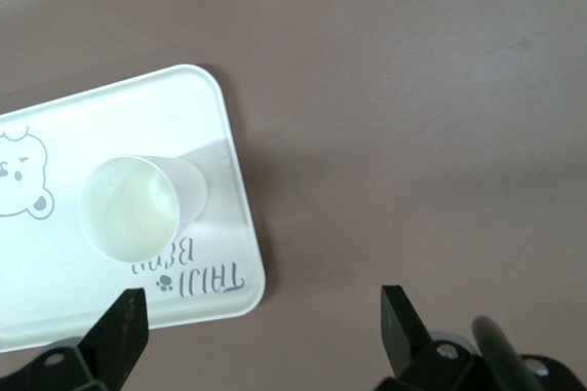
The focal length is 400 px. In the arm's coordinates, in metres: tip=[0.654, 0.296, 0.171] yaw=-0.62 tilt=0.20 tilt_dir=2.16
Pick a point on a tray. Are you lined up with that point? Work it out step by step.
Tray: at (35, 280)
Going straight down, the gripper lands at: (313, 209)
Offset right in the picture ≈ -0.273 m
Offset up in the picture ≈ -0.075 m
Picture right, in the arm's axes = (cos(yaw), sin(yaw)) = (cos(-0.62), sin(-0.62)) = (0.814, -0.581)
Picture up, in the arm's axes = (-sin(yaw), cos(yaw)) = (0.581, 0.814)
Move = offset right × picture right + offset up × picture up = -0.273 × (0.814, -0.581) + (-0.075) × (0.581, 0.814) = (-0.266, 0.098) m
Goal = tip + move = (0.654, 0.296) + (-0.266, 0.098) = (0.388, 0.394) m
Distance to move = √((-0.266)² + 0.098²) = 0.283 m
Lined up (within 0.02 m)? 0.283 ≥ 0.02, so no
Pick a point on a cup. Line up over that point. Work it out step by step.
Cup: at (140, 200)
Going straight down, the gripper lands at: (313, 209)
Offset right in the picture ≈ -0.144 m
Offset up in the picture ≈ 0.010 m
Picture right, in the arm's axes = (cos(yaw), sin(yaw)) = (cos(-0.62), sin(-0.62)) = (0.814, -0.581)
Picture up, in the arm's axes = (-sin(yaw), cos(yaw)) = (0.581, 0.814)
Move = offset right × picture right + offset up × picture up = -0.144 × (0.814, -0.581) + 0.010 × (0.581, 0.814) = (-0.111, 0.092) m
Goal = tip + move = (0.654, 0.296) + (-0.111, 0.092) = (0.543, 0.388) m
Distance to move = √((-0.111)² + 0.092²) = 0.144 m
Lined up to begin with (within 0.02 m)? 0.144 ≥ 0.02, so no
